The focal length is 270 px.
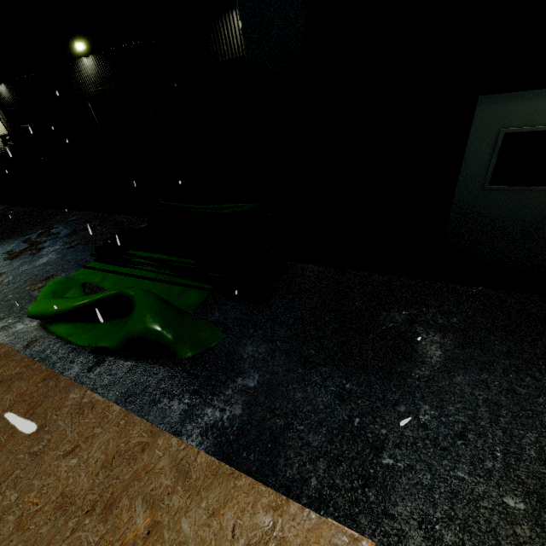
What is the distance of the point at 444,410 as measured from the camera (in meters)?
2.95

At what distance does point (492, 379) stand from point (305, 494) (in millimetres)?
2445

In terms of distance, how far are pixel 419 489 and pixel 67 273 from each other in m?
7.92

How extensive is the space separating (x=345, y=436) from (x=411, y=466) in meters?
0.63

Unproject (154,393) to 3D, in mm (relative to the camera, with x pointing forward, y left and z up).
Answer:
(3650, 1580, -1614)

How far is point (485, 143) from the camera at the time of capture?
359cm

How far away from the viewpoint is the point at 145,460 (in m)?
1.35

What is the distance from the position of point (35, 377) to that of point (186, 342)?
2.21 meters

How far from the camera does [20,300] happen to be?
604cm

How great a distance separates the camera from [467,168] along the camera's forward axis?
3828 mm

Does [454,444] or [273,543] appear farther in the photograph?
[454,444]

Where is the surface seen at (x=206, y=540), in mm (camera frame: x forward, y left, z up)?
(1075, 260, -1053)

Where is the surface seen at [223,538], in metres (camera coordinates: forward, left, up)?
(1.07, 0.19, -1.04)

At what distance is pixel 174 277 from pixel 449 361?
4904 mm

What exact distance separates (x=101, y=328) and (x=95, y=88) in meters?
16.0

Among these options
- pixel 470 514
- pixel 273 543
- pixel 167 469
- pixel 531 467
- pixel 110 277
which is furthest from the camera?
pixel 110 277

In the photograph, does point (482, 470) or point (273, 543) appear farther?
point (482, 470)

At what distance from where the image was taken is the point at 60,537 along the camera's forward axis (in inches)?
45.4

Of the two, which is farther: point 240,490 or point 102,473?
point 102,473

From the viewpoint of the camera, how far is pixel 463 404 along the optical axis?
2.96m

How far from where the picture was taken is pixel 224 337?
4266 millimetres

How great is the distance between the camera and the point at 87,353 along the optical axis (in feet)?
14.5

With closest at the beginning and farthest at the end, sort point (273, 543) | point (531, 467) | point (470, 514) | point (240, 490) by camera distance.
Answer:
point (273, 543)
point (240, 490)
point (470, 514)
point (531, 467)
